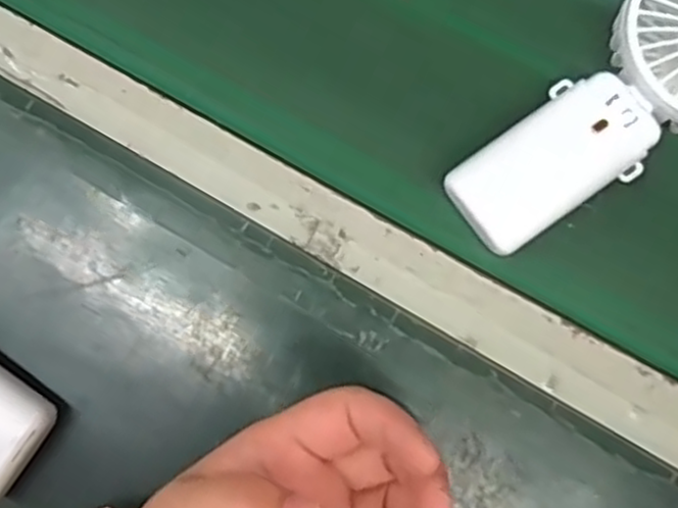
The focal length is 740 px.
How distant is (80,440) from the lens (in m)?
0.342

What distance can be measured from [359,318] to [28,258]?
0.507 feet

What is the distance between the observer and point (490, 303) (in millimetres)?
350

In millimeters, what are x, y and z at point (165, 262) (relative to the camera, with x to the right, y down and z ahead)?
(-80, 3, 341)

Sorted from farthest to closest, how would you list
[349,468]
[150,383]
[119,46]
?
[119,46] > [150,383] > [349,468]

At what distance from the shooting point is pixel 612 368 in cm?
35.0

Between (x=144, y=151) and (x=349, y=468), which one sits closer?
(x=349, y=468)

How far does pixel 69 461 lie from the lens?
0.343 m

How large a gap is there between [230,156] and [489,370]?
15.2 cm

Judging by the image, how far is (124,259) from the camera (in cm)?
34.1

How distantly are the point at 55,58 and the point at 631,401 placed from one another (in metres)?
0.310

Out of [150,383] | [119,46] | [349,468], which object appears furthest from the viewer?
[119,46]

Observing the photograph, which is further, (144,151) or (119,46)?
(119,46)

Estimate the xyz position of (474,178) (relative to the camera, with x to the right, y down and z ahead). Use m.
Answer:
(0.061, -0.036, 0.343)

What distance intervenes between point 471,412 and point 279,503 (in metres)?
0.117

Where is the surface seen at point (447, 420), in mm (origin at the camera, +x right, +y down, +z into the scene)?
(45, 68, 338)

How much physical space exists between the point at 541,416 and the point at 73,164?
237 mm

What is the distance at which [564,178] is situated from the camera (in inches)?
13.36

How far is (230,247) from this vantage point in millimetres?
342

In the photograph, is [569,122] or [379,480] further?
[569,122]

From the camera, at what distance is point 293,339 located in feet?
1.117

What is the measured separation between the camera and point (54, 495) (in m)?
0.341

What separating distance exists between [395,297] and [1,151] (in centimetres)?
19.9
